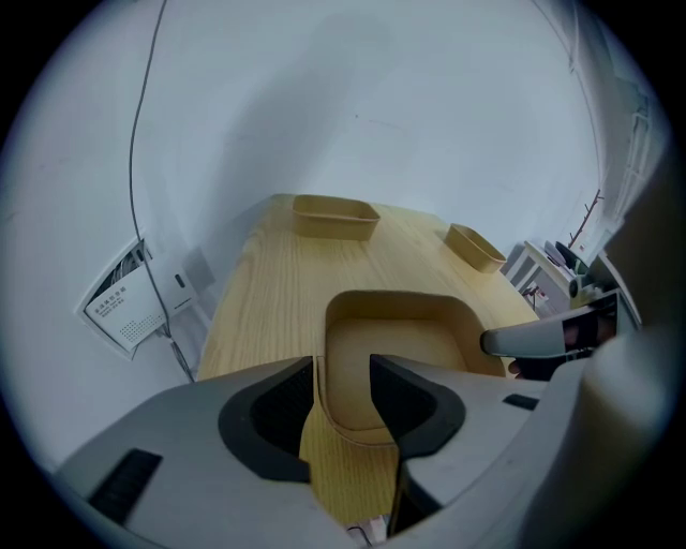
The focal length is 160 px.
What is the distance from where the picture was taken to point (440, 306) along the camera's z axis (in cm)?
14.8

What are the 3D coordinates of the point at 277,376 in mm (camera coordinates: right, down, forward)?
(-30, 48, 65)

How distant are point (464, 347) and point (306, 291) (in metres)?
0.191

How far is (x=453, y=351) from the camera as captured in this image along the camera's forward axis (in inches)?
5.53

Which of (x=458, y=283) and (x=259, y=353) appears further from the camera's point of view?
(x=458, y=283)

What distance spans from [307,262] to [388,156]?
433 mm

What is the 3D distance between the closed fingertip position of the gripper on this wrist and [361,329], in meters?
0.035

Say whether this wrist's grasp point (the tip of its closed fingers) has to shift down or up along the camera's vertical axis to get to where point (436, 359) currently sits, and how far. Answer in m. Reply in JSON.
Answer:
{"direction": "down", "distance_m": 0.031}

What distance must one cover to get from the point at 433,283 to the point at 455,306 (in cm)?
11.0

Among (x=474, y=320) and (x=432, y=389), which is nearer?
(x=432, y=389)

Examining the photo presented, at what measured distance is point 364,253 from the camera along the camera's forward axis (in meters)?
0.275

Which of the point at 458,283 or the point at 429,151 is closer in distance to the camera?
the point at 458,283

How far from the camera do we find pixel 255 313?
156mm

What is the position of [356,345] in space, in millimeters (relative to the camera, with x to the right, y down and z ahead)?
(13, 62, 134)

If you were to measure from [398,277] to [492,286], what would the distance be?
246 millimetres

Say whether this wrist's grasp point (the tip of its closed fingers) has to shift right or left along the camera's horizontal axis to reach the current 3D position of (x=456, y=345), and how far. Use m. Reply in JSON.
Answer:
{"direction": "right", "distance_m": 0.114}

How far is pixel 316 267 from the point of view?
0.227m

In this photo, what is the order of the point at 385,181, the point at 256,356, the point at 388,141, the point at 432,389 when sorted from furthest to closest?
the point at 385,181
the point at 388,141
the point at 256,356
the point at 432,389

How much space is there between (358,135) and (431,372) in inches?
20.85

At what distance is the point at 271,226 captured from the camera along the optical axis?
290 millimetres

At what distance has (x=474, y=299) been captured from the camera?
0.236 meters

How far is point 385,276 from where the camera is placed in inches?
9.46

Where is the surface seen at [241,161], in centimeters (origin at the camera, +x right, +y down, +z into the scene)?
(-27.9, -31.6, 35.5)

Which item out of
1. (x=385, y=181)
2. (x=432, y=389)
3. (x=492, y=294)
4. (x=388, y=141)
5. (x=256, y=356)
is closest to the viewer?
(x=432, y=389)

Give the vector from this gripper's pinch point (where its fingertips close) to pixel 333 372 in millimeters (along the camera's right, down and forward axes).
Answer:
(-14, 27, 11)

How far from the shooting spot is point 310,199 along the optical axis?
331mm

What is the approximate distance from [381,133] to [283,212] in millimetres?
360
